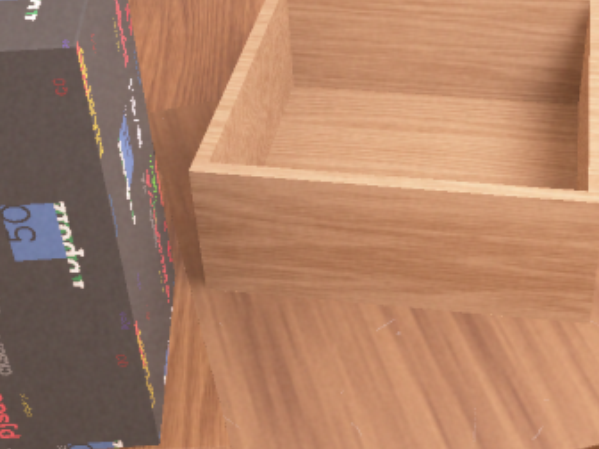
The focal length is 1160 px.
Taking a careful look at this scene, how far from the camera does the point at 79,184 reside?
0.35 m

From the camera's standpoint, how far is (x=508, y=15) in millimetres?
556

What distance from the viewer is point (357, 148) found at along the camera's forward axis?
0.56 meters

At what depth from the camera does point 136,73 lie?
0.43 m

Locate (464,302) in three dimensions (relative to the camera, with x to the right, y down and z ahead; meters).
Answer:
(0.068, 0.032, 0.473)

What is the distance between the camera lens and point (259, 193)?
1.499 ft

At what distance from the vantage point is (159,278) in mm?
457

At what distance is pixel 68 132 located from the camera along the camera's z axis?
343mm

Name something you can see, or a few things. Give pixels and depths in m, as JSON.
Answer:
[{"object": "bin", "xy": [410, 118], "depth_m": 0.580}, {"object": "box", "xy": [31, 171], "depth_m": 0.352}]

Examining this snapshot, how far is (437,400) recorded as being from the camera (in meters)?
0.44
